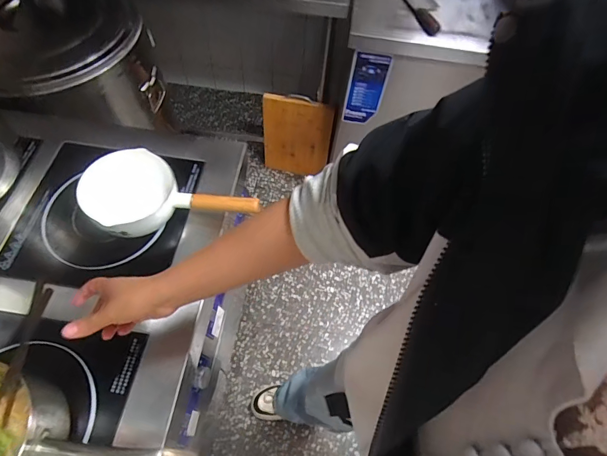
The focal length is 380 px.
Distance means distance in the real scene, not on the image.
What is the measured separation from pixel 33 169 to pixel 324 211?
2.469ft

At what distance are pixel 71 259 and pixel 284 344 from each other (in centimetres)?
86.5

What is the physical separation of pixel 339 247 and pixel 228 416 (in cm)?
109.5

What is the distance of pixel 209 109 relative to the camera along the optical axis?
1.82 m

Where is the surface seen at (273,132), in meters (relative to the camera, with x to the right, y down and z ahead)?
(-0.126, -0.398, 1.578)

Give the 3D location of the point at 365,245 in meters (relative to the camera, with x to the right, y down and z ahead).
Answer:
(0.054, 0.015, 0.329)

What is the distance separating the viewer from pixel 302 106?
1.44m

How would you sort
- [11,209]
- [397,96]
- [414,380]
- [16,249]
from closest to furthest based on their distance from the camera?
1. [414,380]
2. [16,249]
3. [11,209]
4. [397,96]

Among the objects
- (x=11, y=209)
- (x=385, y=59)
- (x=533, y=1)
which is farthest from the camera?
(x=385, y=59)

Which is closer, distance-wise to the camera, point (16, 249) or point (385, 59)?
point (16, 249)

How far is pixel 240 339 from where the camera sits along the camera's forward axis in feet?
4.52

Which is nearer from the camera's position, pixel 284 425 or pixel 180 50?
pixel 284 425

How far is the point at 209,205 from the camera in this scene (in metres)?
0.69

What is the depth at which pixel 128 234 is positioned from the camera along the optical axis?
2.181 ft

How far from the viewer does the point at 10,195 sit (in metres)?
0.80

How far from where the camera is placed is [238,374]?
1314 mm

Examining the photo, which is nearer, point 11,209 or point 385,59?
point 11,209

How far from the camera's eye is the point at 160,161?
715 mm

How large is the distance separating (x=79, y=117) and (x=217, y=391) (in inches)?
36.50

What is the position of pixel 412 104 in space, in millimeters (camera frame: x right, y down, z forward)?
(368, -418, 1284)

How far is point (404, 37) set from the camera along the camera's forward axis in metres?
0.99

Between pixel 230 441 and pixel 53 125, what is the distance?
3.397 ft

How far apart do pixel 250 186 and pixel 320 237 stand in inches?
53.06
